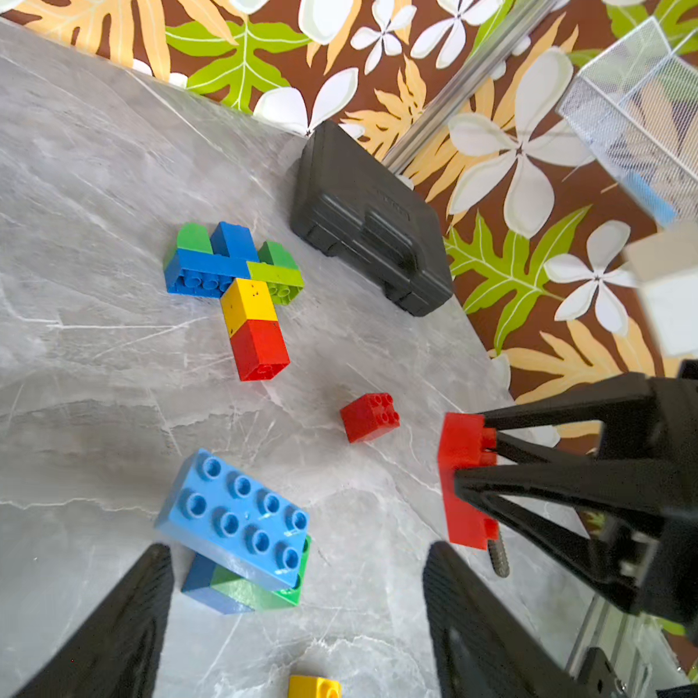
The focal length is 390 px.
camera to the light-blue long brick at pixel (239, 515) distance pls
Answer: about 17.0 centimetres
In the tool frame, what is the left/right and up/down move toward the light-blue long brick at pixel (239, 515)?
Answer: left by 2.5 centimetres, then down by 5.0 centimetres
